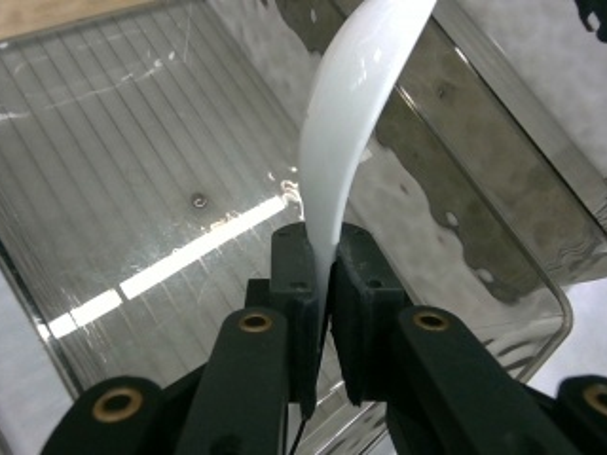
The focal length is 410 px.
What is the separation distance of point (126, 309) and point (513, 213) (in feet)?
0.62

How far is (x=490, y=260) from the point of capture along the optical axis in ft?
0.57

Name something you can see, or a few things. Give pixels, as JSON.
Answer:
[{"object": "white plastic spoon", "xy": [336, 162]}]

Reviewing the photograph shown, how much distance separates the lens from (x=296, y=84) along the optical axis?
223 millimetres

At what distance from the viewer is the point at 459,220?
0.18 metres

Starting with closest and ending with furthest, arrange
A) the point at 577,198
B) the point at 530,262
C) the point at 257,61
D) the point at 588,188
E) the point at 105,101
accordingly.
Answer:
the point at 530,262 → the point at 577,198 → the point at 105,101 → the point at 257,61 → the point at 588,188

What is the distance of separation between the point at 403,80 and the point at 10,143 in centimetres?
19.6

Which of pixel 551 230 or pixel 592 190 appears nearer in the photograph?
pixel 551 230

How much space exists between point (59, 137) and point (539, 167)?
22.4cm

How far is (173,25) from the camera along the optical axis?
23.7 cm

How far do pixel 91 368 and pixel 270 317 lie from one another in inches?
5.16

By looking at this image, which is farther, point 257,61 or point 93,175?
point 257,61

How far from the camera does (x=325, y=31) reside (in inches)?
7.42

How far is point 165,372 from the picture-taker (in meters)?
0.17

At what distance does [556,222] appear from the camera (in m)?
0.19

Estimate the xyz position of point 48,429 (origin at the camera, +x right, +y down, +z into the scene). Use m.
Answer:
(-0.099, 0.079, 0.154)

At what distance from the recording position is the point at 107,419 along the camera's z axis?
5.0 centimetres

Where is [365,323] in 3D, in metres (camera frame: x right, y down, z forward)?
(0.011, 0.017, 0.075)
